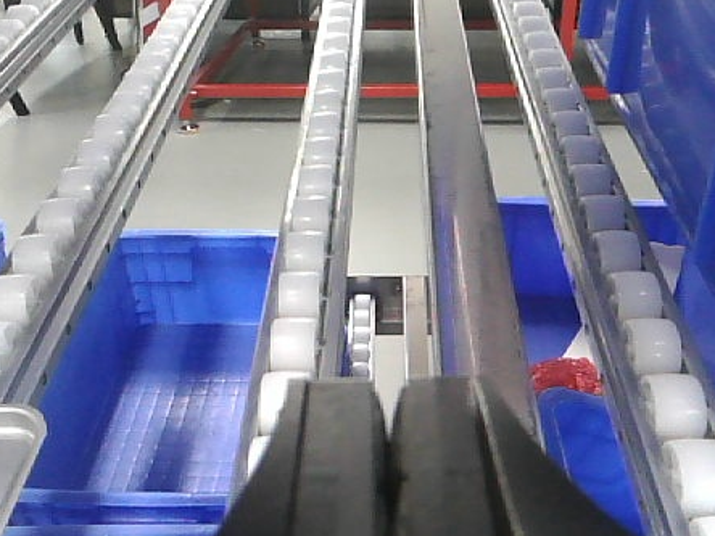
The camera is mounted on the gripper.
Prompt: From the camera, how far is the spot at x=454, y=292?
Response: 36 centimeters.

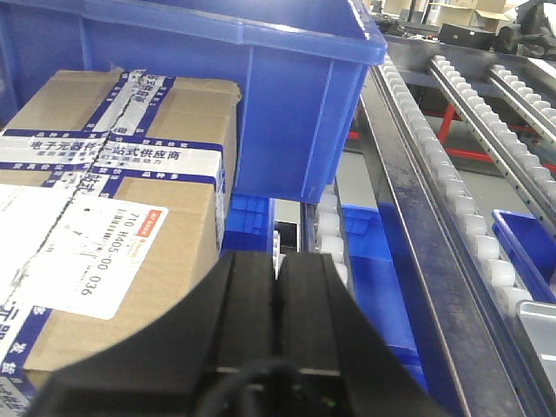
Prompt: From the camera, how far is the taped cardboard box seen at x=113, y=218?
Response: 27 centimeters.

